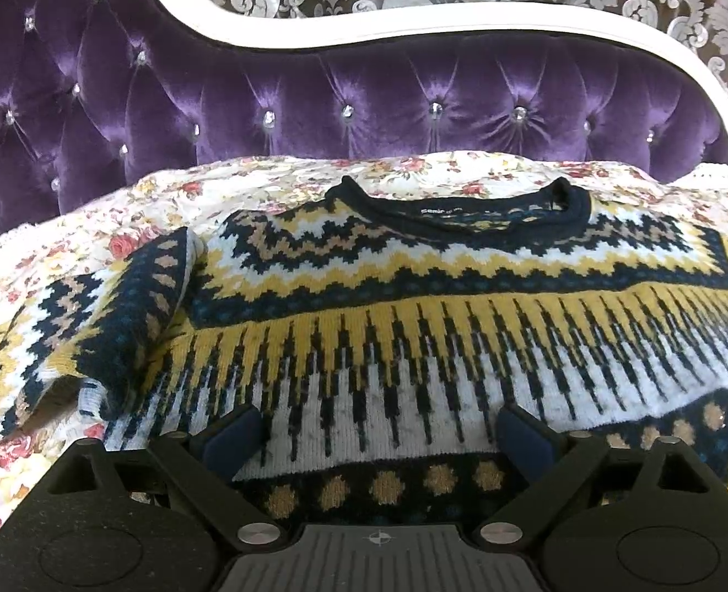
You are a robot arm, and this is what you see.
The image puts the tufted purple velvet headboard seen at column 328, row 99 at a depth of 0.41 m.
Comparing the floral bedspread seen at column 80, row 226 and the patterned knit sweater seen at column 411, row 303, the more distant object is the floral bedspread.
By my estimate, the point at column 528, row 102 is 0.38 m from the camera.
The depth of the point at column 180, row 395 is 0.14 m.
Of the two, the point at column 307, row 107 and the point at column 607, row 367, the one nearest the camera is the point at column 607, row 367.
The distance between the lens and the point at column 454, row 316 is 0.18 m.
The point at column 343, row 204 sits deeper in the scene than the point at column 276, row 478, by 0.15 m.
